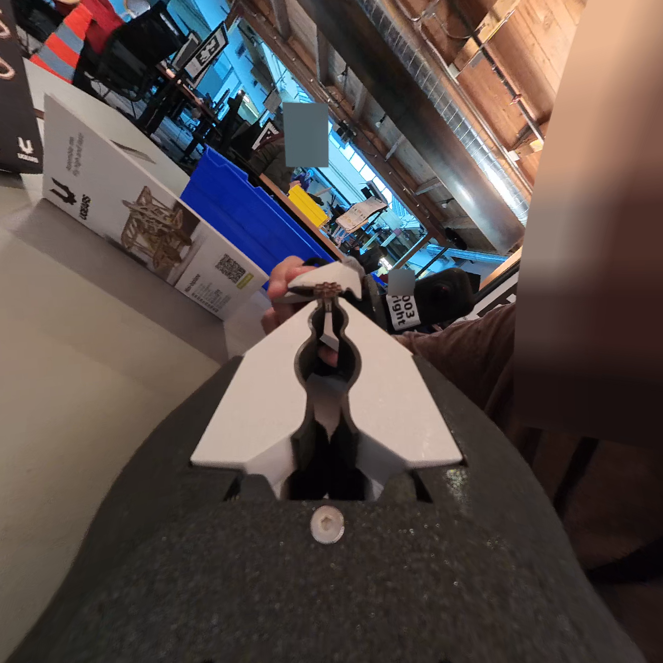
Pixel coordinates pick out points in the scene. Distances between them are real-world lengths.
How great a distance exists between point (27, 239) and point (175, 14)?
7522 mm

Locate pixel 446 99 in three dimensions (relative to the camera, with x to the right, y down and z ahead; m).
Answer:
(1.294, -2.609, 3.125)

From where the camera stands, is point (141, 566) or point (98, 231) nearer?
point (141, 566)

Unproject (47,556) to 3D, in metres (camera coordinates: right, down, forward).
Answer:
(-0.093, 0.074, 0.091)

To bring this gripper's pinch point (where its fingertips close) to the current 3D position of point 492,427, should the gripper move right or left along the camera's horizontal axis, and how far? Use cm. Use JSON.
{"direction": "right", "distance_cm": 4.2}

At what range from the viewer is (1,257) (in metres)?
0.156

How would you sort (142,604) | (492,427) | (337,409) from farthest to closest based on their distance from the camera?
1. (337,409)
2. (492,427)
3. (142,604)

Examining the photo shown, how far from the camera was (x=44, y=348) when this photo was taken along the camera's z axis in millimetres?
137

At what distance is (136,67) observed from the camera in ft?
6.875

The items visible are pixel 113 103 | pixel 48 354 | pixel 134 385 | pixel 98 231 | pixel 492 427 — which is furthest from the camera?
pixel 113 103

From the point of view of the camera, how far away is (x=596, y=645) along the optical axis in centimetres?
4.0

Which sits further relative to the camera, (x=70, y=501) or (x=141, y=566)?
(x=70, y=501)

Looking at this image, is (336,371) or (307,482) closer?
(307,482)

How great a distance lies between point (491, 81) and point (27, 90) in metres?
4.653

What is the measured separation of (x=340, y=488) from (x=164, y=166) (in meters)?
0.665

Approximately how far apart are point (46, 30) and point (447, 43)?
399.4cm

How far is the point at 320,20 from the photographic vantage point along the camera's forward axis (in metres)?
3.441

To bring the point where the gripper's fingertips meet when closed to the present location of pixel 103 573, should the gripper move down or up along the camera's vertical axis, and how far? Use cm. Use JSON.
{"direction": "down", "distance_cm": 5.5}

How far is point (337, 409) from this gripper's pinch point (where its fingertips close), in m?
0.208

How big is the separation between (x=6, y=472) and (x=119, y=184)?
0.617 feet

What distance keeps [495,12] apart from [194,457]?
12.934 feet

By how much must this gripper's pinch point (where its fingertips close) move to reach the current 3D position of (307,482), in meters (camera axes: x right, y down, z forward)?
(-0.016, 0.119, 0.040)

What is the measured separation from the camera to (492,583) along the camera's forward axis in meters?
0.043

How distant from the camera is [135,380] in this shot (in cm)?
16.2

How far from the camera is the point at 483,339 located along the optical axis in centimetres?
39.2

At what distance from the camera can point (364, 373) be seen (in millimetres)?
89

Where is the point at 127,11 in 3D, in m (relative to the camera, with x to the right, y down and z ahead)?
(-1.886, -2.959, 2.573)
